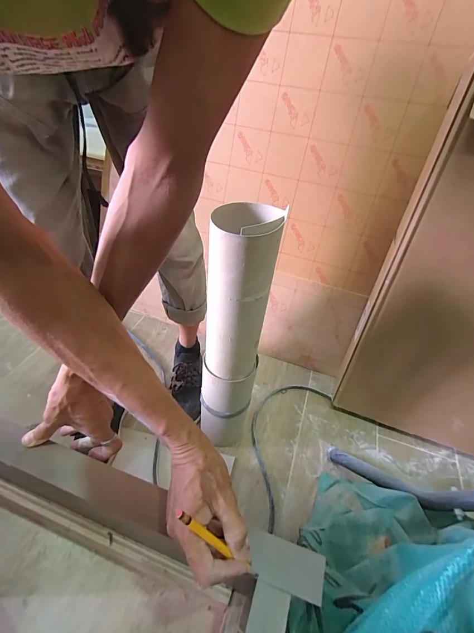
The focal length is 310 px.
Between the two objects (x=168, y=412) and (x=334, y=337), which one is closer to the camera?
(x=168, y=412)

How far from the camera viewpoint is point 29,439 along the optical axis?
399 mm

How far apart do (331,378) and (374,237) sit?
442mm

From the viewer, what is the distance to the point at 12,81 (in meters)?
0.376

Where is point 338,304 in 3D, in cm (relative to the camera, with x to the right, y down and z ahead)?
(30.0, -3.5, 91.7)

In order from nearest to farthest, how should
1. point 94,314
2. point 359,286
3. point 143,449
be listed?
point 94,314, point 143,449, point 359,286

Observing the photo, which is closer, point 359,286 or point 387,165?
point 387,165

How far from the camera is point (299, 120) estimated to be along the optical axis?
78.5cm

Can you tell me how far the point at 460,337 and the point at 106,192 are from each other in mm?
1085

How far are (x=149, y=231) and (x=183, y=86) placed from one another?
0.409 feet

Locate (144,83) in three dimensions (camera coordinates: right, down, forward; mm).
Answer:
(-126, -317, 423)

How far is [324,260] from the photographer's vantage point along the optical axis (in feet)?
2.934

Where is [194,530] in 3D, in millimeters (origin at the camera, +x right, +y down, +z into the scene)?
(-39, 196, 285)

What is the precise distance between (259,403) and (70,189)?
68.5 cm

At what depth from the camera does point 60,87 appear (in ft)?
1.349

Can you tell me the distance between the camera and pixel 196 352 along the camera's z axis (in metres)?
0.882

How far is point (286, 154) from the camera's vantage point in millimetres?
826

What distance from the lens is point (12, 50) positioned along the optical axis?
0.208 metres

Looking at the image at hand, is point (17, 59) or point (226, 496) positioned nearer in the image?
point (17, 59)

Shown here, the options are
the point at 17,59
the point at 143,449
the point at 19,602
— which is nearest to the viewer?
the point at 17,59

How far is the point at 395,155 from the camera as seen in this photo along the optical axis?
74.7 centimetres

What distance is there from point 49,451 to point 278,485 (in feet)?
1.688

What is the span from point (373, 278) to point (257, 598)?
0.755 metres
